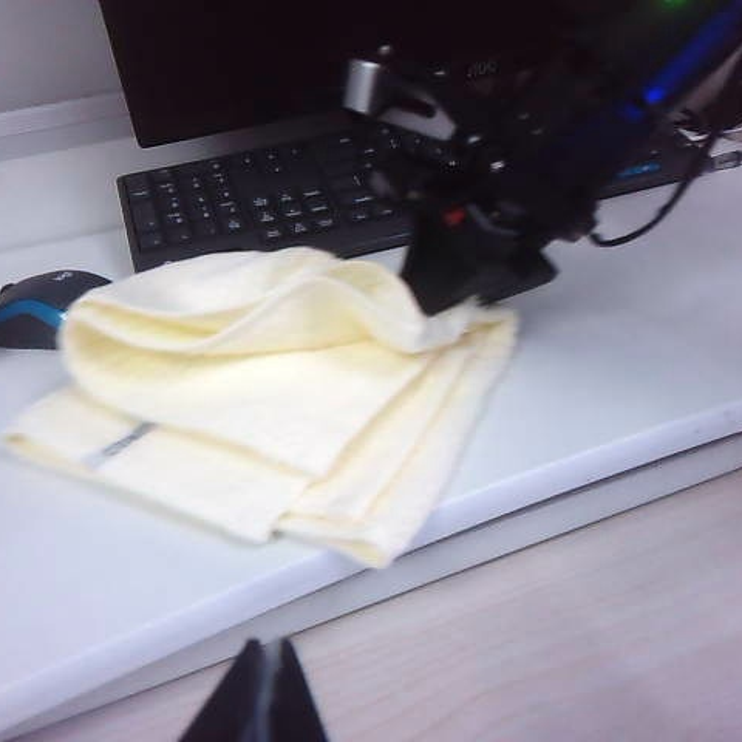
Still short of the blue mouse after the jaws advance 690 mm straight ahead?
no

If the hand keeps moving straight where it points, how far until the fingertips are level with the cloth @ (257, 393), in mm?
The gripper's remaining advance to be level with the cloth is 213 mm.

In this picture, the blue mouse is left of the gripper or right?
In this image, the blue mouse sits on the gripper's left.

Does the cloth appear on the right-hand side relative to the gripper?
no

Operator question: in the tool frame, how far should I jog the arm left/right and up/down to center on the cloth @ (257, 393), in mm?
In the end effector's frame, pointing the fingers straight at the cloth @ (257, 393) calls for a shift of 31 mm left and 85 mm down.

